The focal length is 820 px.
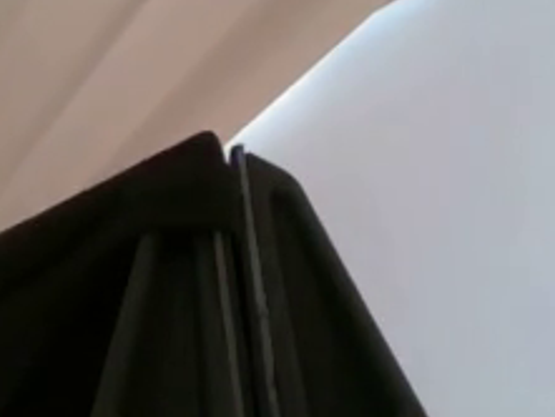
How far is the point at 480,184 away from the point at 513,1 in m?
0.159

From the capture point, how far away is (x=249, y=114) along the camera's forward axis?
0.965 meters

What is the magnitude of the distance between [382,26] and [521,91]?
190mm

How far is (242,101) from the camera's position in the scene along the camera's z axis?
0.947 meters

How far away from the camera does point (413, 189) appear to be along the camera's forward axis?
2.530 ft

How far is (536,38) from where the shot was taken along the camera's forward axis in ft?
2.297

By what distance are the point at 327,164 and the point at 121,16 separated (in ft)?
0.868

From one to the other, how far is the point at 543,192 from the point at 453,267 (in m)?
0.100

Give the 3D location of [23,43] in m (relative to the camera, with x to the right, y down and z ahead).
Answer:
(-0.276, -0.180, 0.857)

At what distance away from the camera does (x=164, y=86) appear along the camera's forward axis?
0.924 meters

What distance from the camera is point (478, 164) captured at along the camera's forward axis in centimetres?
72.0

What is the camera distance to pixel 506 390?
0.649 metres

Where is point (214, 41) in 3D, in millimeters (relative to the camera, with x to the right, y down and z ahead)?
(-69, -177, 862)

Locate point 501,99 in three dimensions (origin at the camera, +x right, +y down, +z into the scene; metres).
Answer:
(0.184, -0.092, 0.715)

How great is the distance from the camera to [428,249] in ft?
2.438

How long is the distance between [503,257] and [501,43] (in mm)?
186

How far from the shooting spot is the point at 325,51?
2.871ft
